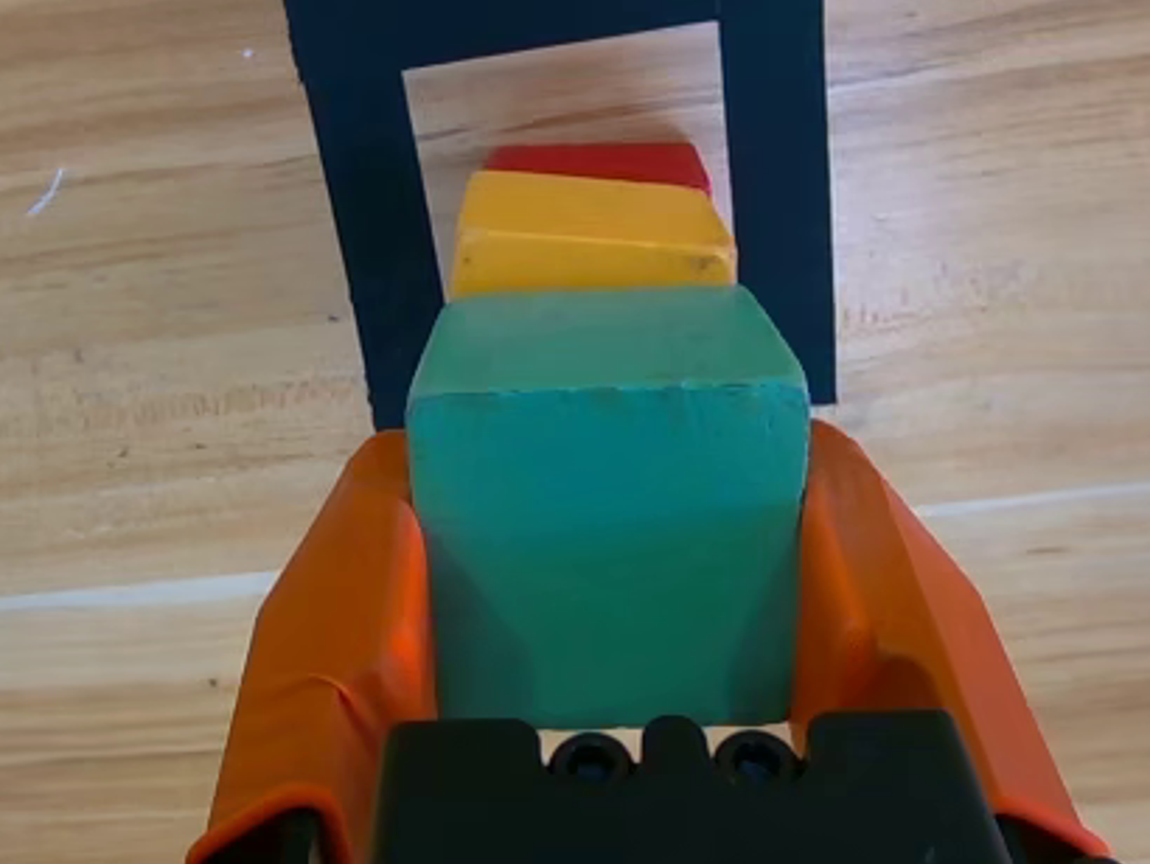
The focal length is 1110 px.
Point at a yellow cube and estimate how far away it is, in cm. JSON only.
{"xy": [537, 231], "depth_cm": 15.5}
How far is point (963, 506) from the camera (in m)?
0.248
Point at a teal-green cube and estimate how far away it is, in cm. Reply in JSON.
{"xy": [604, 436], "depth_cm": 11.7}
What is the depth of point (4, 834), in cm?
30.1
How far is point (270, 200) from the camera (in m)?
0.229
